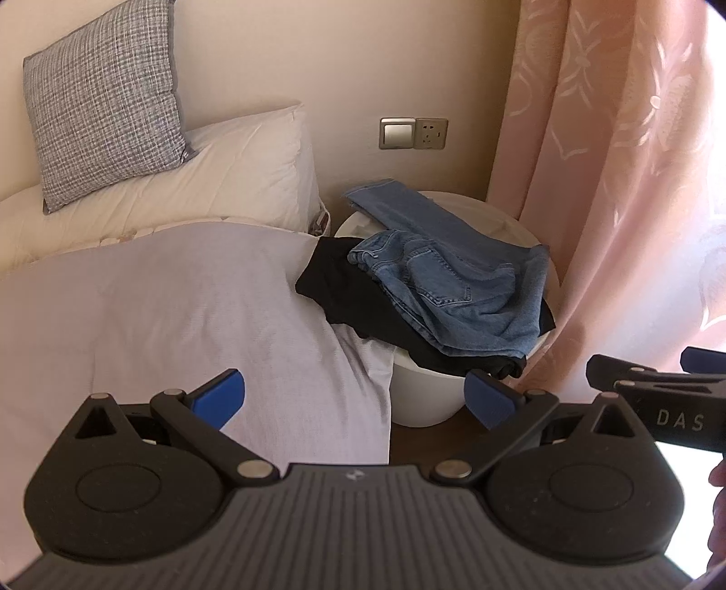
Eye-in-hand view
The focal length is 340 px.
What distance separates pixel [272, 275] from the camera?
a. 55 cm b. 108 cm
a
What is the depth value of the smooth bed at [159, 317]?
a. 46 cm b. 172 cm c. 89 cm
a
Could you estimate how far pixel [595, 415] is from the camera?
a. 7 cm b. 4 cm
a
